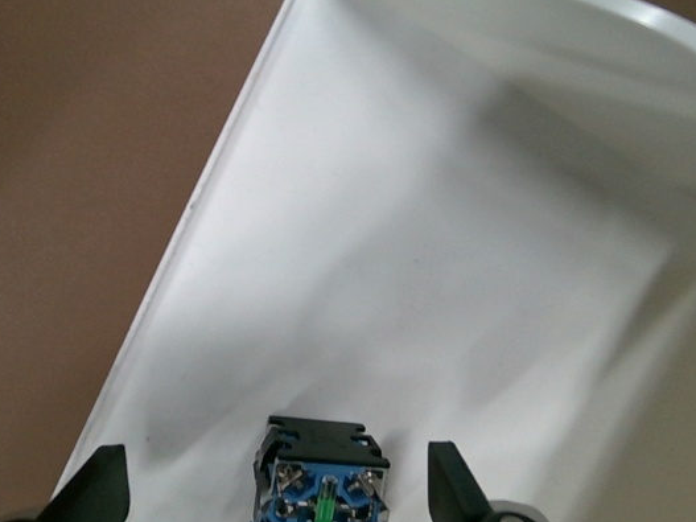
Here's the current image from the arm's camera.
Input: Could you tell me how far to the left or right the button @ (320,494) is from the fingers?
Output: 13mm right, more or less.
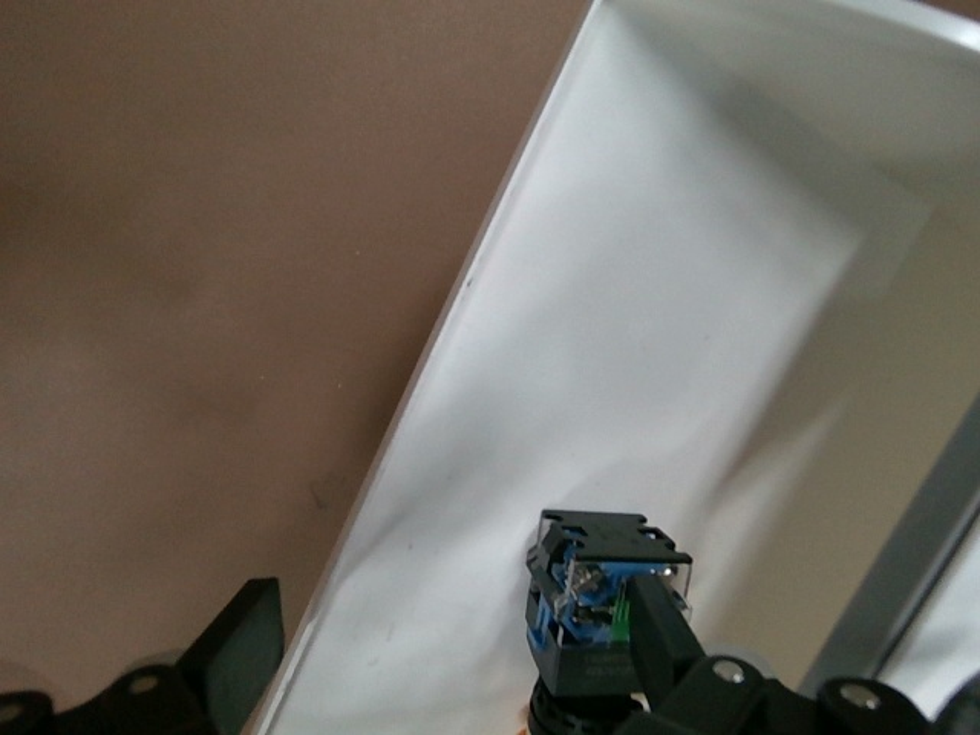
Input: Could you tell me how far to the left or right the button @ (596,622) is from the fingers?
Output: 36mm right, more or less.
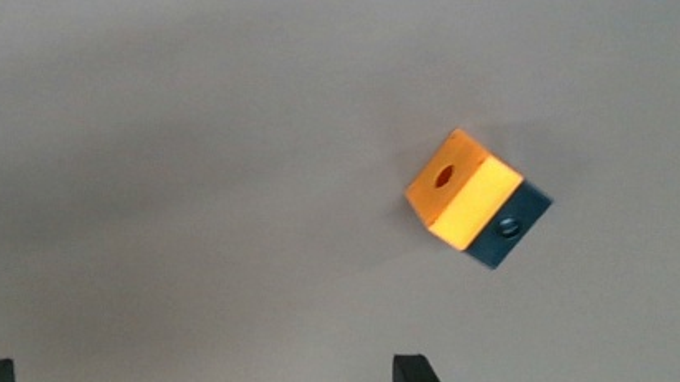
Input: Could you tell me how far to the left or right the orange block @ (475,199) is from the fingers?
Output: 183mm right, more or less.
